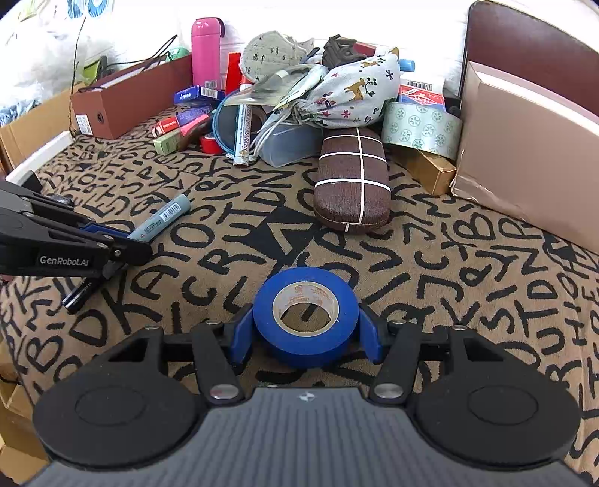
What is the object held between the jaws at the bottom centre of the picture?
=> A roll of blue tape
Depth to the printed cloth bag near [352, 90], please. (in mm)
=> 241 millimetres.
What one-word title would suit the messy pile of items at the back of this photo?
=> Clutter
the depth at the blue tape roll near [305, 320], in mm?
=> 149 millimetres.
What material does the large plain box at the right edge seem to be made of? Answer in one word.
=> Cardboard
